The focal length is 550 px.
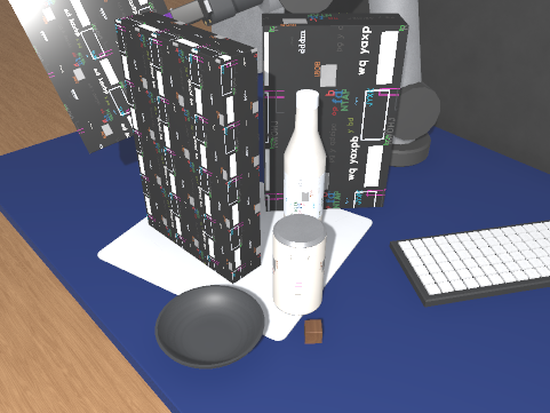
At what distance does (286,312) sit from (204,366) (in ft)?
0.46

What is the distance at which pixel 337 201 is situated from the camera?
89.8 cm

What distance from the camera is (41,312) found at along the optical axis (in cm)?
170.7

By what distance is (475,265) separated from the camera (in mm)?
767

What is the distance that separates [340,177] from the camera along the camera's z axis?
87.0 cm

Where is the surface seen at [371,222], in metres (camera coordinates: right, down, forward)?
(0.156, 0.026, 0.875)

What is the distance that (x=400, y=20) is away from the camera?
0.75m

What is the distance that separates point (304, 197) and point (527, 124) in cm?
49.8

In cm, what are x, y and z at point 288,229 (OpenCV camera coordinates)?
(1.7, 2.8, 66.2)

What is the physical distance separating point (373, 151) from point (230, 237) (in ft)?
0.92

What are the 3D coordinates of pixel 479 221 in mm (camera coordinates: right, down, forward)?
(336, 25, 881)

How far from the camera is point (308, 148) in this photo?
0.75 meters

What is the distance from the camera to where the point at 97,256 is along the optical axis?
81.1cm

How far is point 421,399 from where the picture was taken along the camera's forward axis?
608mm

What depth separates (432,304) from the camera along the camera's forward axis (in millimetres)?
722

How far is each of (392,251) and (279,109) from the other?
0.27 meters
